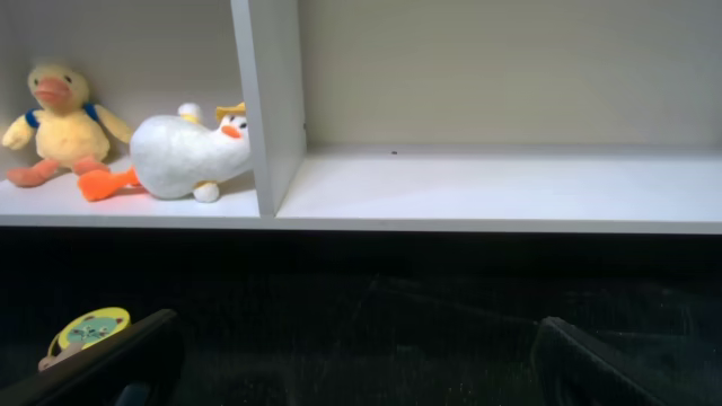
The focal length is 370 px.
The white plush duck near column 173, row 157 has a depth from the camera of 12.9 inches.
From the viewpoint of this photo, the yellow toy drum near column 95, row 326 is 11.9 inches away.
